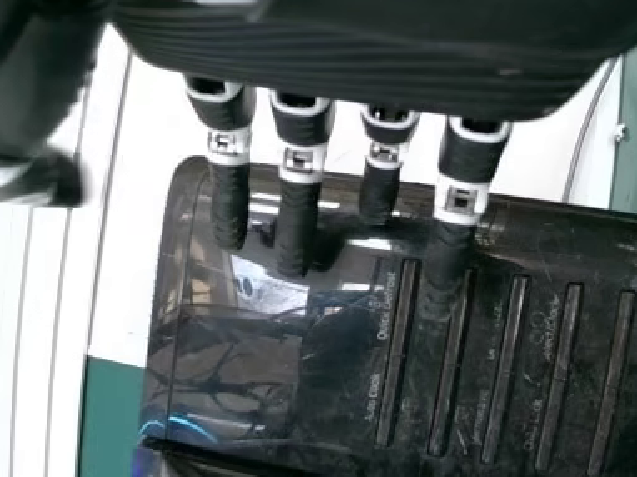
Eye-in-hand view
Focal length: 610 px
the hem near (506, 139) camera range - not in frame
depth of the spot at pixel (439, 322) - 6 in
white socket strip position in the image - not in this picture
